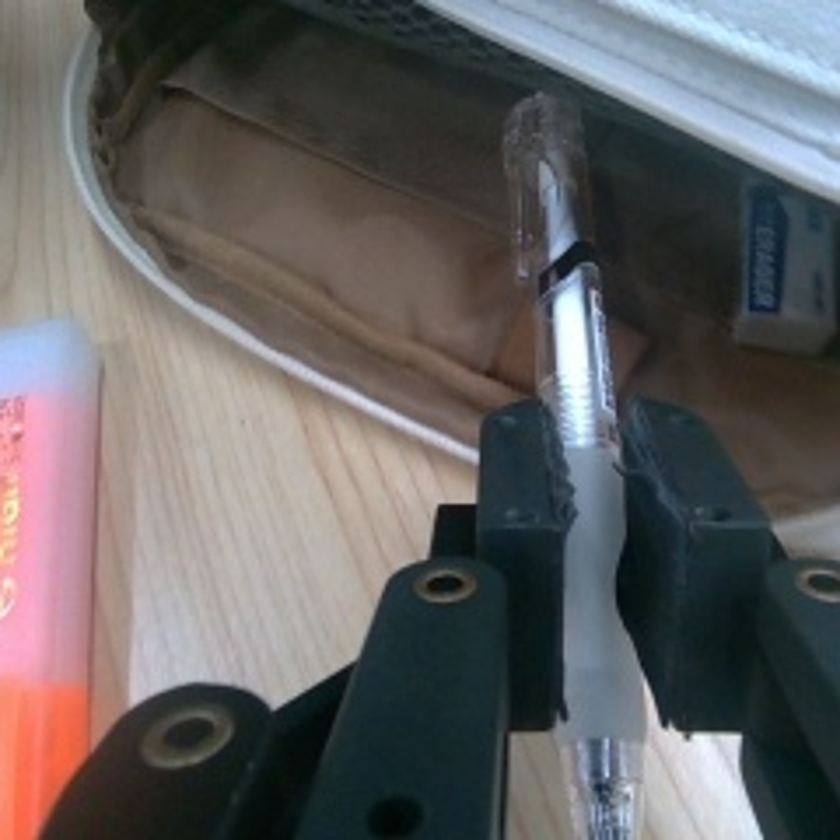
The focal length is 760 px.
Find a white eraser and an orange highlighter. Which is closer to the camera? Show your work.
White eraser: pixel (785, 302), depth ≈ 14.7 cm
Orange highlighter: pixel (8, 719), depth ≈ 12.6 cm
Depths: 12.6 < 14.7
Closer to the camera: orange highlighter
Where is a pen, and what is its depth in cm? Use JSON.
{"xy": [600, 729], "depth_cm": 8.5}
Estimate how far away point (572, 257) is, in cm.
11.2
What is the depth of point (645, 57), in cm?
10.2
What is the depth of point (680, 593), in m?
0.073
